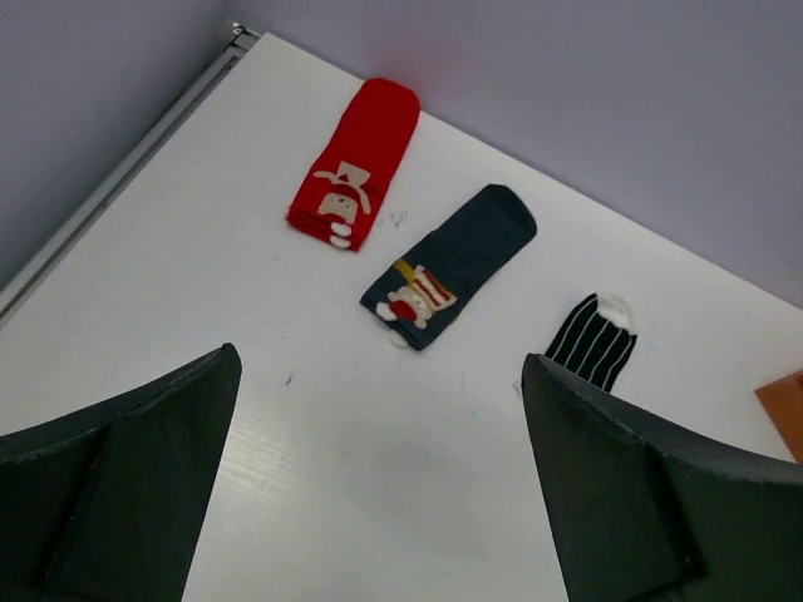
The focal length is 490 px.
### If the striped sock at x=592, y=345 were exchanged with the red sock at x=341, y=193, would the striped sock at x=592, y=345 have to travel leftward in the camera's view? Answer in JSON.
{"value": "yes"}

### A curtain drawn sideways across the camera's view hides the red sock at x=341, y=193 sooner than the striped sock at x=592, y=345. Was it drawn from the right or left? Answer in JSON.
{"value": "left"}

